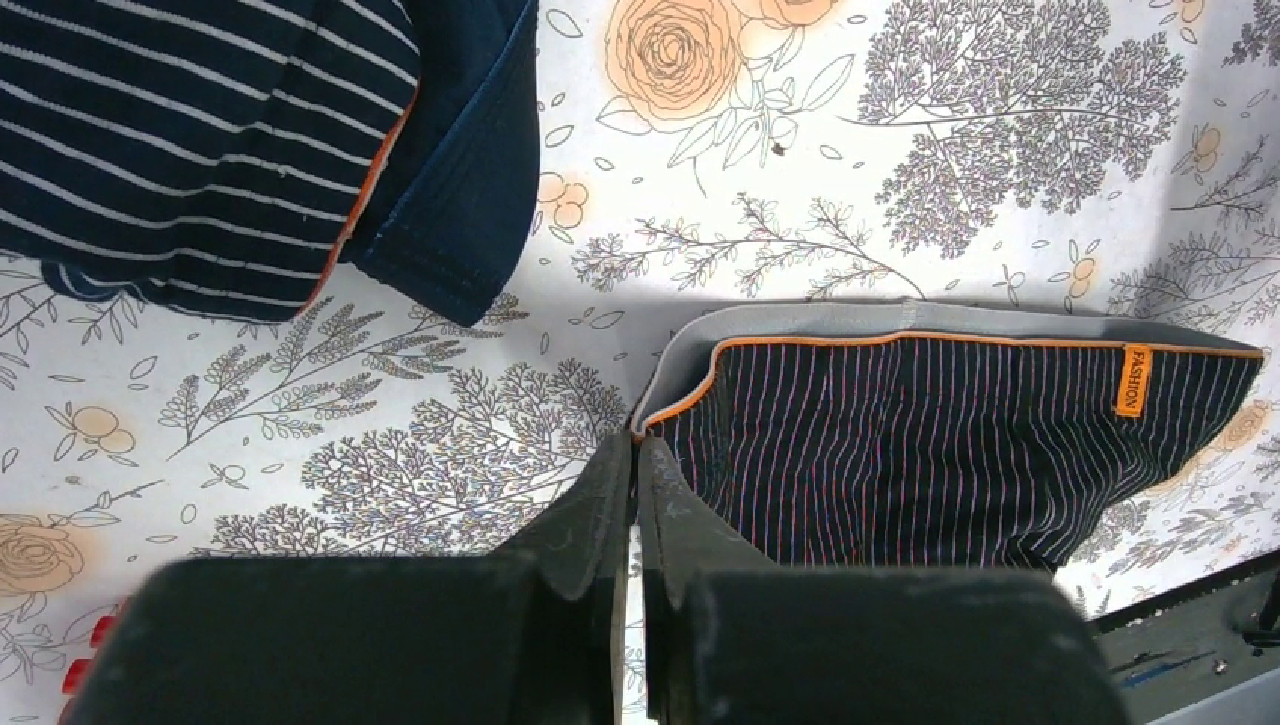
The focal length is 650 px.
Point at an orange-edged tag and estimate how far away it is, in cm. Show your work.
Pixel: (1135, 376)
Edges: (1128, 415), (1140, 345)
Size in pixels = sqrt((1140 - 1128)^2 + (415 - 345)^2) = 71 px
True size ≈ 2.8 cm
Depth = focal length * true size / size in pixels = 650 * 2.8 / 71 = 25.6 cm
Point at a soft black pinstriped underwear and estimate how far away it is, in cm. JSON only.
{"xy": [921, 434], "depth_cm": 24.9}
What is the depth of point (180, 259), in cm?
11.2
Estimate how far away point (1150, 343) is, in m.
0.256
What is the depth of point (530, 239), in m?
0.190
